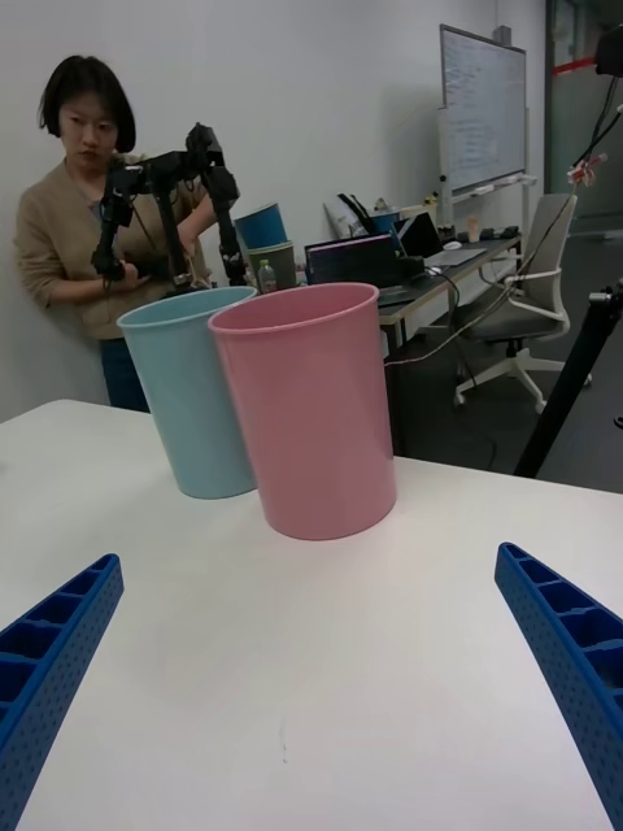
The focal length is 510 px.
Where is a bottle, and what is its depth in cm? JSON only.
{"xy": [266, 278], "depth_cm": 156.9}
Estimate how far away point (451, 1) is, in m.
3.30
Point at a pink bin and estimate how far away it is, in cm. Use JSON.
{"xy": [308, 391], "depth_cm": 43.3}
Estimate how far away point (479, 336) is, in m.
2.19
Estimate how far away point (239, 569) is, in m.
0.48
